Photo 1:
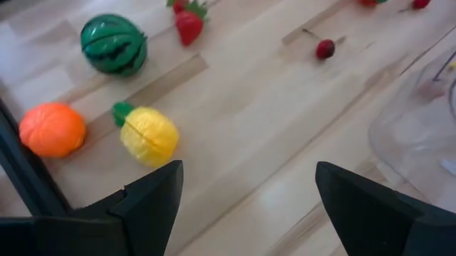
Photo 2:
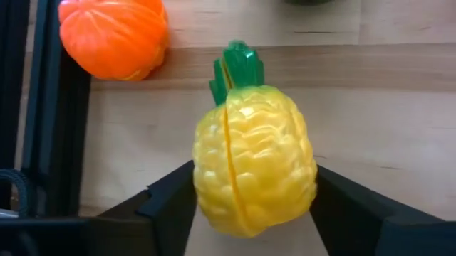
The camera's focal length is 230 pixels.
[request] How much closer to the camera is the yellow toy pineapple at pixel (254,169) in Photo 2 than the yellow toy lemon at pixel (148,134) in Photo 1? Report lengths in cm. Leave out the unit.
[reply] 13.2
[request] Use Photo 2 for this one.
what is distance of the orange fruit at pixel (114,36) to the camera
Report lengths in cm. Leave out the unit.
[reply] 10.0
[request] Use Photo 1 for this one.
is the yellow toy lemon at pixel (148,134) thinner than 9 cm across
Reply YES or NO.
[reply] YES.
